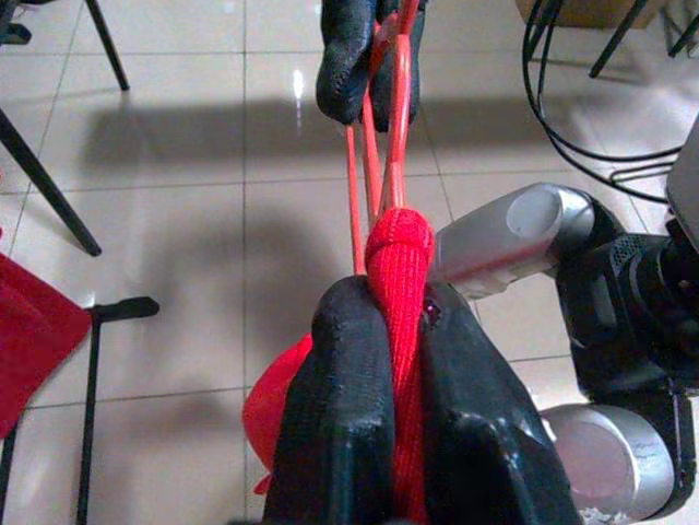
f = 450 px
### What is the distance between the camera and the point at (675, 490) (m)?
about 0.307 meters

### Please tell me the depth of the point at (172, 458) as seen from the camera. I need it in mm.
about 807 millimeters

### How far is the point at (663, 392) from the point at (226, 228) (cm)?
about 92.3 centimeters

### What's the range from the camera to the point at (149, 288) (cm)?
about 96.8 centimeters

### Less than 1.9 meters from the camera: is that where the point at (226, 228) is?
yes

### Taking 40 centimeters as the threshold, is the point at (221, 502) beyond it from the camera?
yes

